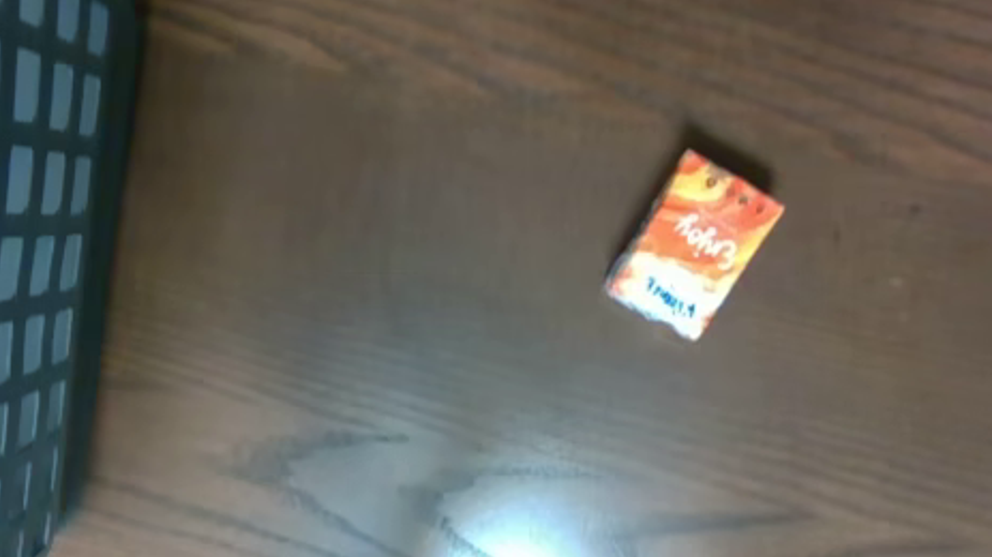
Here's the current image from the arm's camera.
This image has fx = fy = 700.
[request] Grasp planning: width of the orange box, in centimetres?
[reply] The breadth of the orange box is about 4.8 centimeters.
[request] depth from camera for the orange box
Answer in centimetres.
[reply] Seen from the camera, the orange box lies at a depth of 31.4 centimeters.
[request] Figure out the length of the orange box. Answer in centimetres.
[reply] Along its longest axis, the orange box measures 7.3 centimeters.
